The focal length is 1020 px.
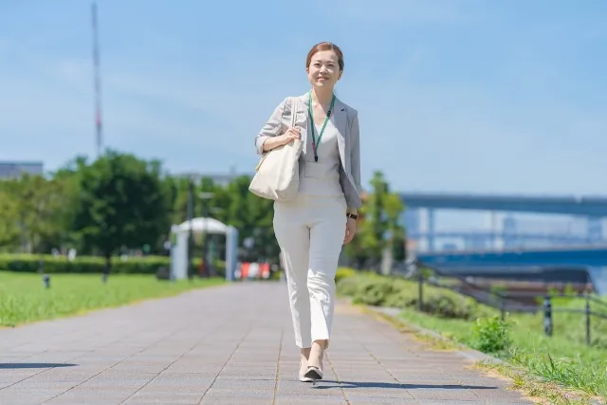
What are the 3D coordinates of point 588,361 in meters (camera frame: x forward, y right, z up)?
(8.77, 2.44, -1.36)

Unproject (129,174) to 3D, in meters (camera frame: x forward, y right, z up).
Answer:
(77.12, -13.10, 2.14)

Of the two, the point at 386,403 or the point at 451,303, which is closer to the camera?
the point at 386,403

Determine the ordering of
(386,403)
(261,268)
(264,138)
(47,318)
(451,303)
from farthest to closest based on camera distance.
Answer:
(261,268), (451,303), (47,318), (264,138), (386,403)

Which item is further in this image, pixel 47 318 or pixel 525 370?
pixel 47 318

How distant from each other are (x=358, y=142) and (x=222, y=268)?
6913cm

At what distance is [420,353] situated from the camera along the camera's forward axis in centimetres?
879

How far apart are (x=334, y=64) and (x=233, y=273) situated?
52.7m

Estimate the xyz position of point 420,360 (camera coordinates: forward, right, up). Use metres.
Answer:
(8.00, 0.91, -1.24)

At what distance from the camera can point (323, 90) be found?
6.02 meters

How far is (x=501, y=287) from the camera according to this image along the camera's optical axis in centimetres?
6806

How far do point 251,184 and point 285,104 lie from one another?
544 millimetres

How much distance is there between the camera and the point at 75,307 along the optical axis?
50.9ft

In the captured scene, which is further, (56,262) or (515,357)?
(56,262)

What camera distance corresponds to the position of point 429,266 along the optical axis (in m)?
19.4

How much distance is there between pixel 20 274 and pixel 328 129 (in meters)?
61.8

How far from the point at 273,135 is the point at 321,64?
1.64ft

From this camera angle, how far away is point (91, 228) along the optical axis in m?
75.7

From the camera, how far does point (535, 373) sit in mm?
6504

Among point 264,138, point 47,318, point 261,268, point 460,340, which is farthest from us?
point 261,268

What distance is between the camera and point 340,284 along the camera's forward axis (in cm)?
3083

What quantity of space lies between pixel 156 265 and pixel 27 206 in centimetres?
1067

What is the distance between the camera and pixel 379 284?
2158 cm
